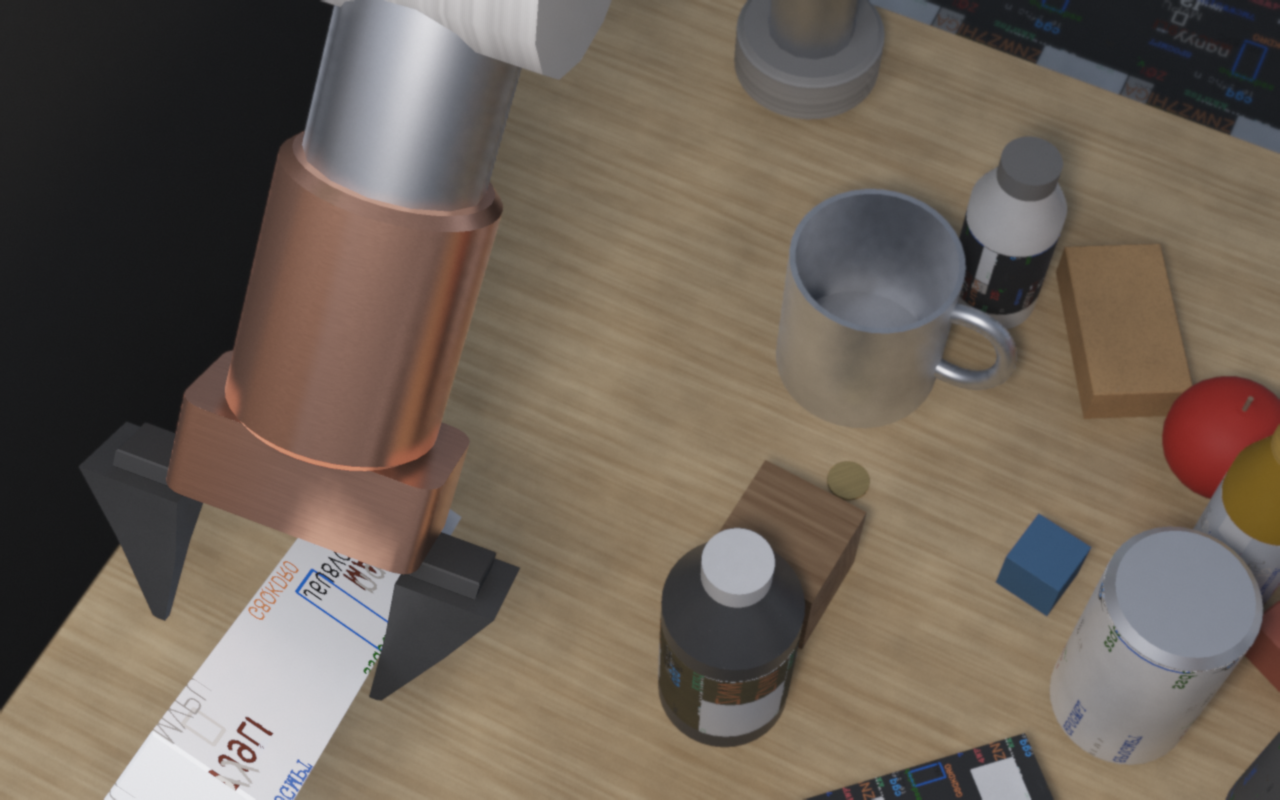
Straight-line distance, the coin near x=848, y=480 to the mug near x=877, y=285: 11.4 centimeters.
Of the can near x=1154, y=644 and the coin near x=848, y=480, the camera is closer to the can.
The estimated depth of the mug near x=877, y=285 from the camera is 97.4 centimeters.
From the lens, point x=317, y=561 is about 55.4 centimeters away.
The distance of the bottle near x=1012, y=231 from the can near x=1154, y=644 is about 24.0 centimeters.
